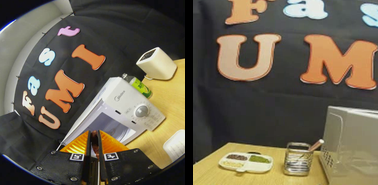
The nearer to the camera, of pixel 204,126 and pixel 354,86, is pixel 354,86.
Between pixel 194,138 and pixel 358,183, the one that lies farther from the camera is pixel 194,138.
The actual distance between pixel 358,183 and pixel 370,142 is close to 97 millimetres.
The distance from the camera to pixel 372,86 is 869 millimetres.
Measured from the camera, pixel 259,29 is 990 millimetres away.
